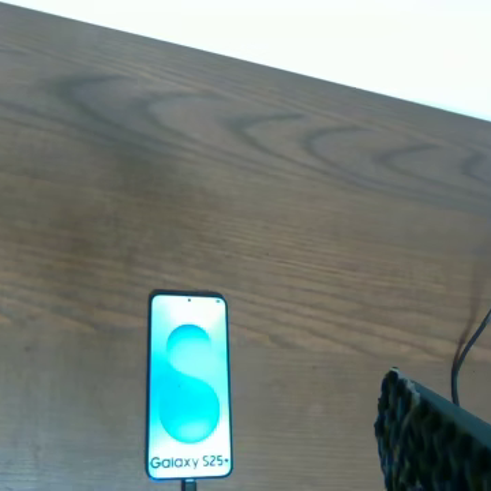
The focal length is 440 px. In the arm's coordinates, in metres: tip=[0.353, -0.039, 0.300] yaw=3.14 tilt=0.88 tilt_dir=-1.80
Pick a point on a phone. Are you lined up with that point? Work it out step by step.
Phone: at (188, 423)
Going straight down, the gripper lands at: (84, 421)
Error right in the image: about 0.089 m
Error up in the image: about -0.001 m
Image right, in the arm's axes = (cos(yaw), sin(yaw)) = (cos(3.14), sin(3.14)) = (-1.000, 0.002)
Image up, in the arm's axes = (-sin(yaw), cos(yaw)) = (-0.002, -1.000)
Move = error right * image right + error up * image up = 0.089 * (-1.000, 0.002) + (-0.001) * (-0.002, -1.000) = (-0.089, 0.001) m
New position = tip + move = (0.353, -0.039) + (-0.089, 0.001) = (0.264, -0.038) m
Distance to move = sqrt((-0.089)^2 + 0.001^2) = 0.089 m
Lined up (within 0.02 m)? 0.089 >= 0.02, so no
